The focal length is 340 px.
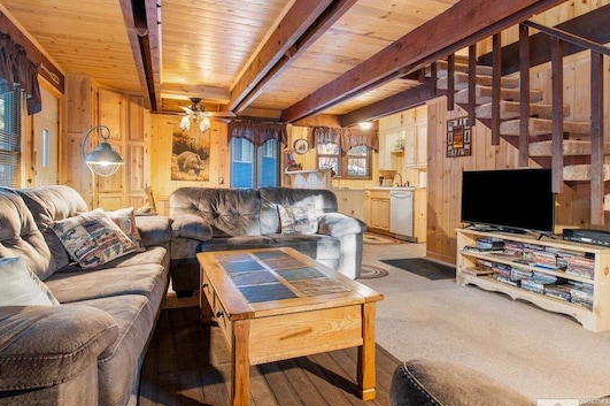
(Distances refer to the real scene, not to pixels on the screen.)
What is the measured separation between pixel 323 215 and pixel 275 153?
3.26 metres

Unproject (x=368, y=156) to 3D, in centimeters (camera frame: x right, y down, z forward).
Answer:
(143, -106, 783)

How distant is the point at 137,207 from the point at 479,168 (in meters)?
4.77

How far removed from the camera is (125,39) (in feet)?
10.5

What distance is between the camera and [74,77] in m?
4.21

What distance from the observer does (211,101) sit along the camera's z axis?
6061 mm

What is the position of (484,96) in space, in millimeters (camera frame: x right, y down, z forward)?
(1650, -994, 3202)

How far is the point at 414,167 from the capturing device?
21.5 ft

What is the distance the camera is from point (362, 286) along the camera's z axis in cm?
183

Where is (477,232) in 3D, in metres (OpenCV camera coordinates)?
(1.73, 0.29, 3.56)

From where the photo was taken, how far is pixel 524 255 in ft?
10.6

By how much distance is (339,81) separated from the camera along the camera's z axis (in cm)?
443

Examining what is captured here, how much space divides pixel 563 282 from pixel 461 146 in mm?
1952

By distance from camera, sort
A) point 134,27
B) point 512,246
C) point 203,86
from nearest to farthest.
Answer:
point 134,27 < point 512,246 < point 203,86

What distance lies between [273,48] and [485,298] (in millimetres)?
2976

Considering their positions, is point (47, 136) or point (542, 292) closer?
point (542, 292)

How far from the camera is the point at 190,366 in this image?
6.34 feet

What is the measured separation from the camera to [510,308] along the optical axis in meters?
3.01

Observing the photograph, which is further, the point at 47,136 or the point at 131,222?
the point at 47,136

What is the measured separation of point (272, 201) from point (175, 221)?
3.85ft

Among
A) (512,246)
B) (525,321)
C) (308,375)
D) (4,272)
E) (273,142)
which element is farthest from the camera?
(273,142)

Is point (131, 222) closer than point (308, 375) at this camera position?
No

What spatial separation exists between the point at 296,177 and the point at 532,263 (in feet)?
12.1
